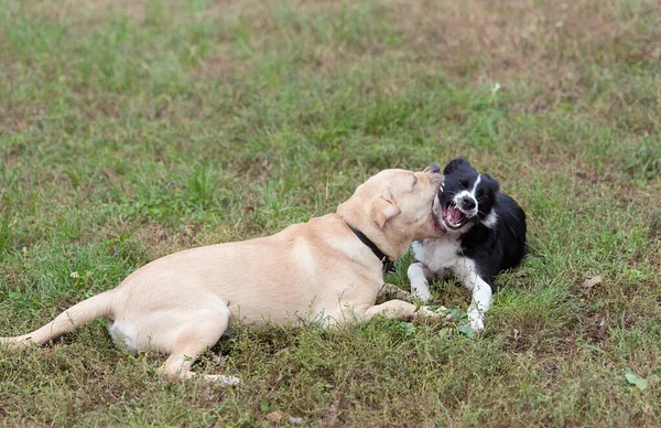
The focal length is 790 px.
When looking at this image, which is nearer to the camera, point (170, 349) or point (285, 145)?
point (170, 349)

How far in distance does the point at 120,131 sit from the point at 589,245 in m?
4.76

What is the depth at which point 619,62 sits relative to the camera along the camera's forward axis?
854cm

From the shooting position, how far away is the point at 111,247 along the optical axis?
6125 millimetres

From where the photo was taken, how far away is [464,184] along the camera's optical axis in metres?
5.47

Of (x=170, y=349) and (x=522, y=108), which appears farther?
(x=522, y=108)

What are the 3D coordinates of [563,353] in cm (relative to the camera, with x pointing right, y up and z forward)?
(143, -85, 481)

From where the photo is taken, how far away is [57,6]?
11.0 m

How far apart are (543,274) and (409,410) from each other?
184 centimetres

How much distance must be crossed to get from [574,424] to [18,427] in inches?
117

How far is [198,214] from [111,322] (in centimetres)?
189

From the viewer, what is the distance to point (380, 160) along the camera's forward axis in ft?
24.0

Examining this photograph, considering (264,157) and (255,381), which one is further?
(264,157)

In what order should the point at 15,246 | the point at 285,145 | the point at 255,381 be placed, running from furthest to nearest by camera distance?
the point at 285,145 > the point at 15,246 > the point at 255,381

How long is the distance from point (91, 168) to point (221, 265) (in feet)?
10.2

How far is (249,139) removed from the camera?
776 cm

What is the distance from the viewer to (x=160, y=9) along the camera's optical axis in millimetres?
10820

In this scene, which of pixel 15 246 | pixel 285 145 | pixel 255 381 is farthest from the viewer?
pixel 285 145

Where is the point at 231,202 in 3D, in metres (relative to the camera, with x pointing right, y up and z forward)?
(-0.86, 0.10, 6.85)

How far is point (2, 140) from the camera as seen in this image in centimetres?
789

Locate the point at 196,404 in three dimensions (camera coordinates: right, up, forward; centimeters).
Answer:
(-74, -105, 433)

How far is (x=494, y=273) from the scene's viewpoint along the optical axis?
5.57 metres

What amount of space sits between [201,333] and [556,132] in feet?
14.4
